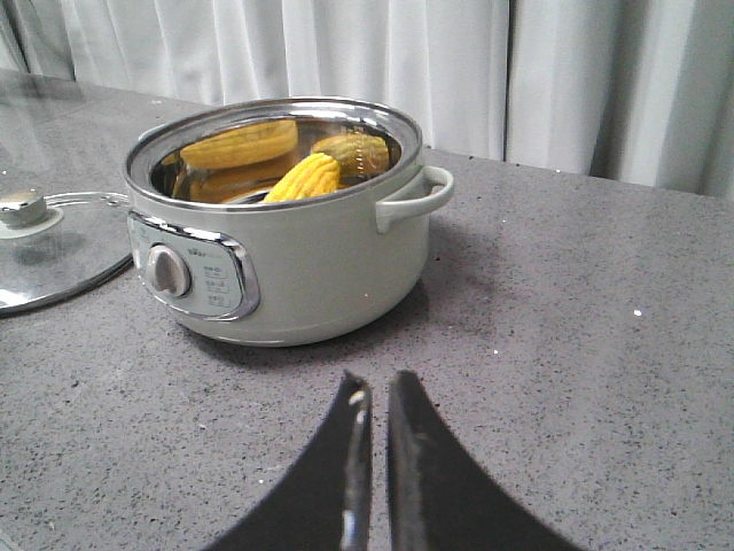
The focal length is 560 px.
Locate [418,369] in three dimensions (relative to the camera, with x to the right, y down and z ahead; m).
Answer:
(0.035, 0.078, 0.417)

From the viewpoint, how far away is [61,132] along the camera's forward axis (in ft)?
3.04

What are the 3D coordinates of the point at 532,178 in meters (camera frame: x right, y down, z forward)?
(0.195, -0.103, 0.680)

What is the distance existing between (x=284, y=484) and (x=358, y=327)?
35.8 centimetres

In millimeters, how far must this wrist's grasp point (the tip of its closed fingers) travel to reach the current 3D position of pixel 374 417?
275

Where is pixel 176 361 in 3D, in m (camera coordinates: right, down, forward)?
(-0.152, 0.076, 0.439)

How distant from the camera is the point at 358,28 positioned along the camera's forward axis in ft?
2.56

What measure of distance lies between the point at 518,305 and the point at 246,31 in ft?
2.19

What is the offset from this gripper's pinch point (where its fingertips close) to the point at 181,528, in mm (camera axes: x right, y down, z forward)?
(-108, 118, 203)

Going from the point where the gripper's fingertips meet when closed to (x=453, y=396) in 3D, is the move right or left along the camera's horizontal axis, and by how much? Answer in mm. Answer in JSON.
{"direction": "right", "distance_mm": 56}

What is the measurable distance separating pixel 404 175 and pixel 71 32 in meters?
1.09

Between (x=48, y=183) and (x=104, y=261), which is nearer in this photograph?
(x=104, y=261)

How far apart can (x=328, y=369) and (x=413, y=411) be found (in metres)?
0.33

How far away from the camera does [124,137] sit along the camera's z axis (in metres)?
0.89

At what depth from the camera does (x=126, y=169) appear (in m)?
0.41

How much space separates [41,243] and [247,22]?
0.48 meters

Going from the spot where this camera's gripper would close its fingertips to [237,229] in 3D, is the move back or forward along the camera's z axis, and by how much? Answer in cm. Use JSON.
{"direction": "forward", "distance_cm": 24.7}

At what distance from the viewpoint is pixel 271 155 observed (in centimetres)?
54.1

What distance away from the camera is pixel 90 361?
445 millimetres

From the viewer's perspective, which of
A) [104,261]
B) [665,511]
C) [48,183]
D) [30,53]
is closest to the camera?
[665,511]

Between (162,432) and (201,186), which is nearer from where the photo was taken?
(162,432)

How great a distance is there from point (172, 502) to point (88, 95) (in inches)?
40.06

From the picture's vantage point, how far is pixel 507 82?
27.30 inches

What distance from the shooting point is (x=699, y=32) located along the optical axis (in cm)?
56.5

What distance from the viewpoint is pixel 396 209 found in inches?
15.10

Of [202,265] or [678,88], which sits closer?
[202,265]

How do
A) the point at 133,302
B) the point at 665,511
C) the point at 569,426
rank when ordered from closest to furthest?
the point at 665,511 < the point at 569,426 < the point at 133,302
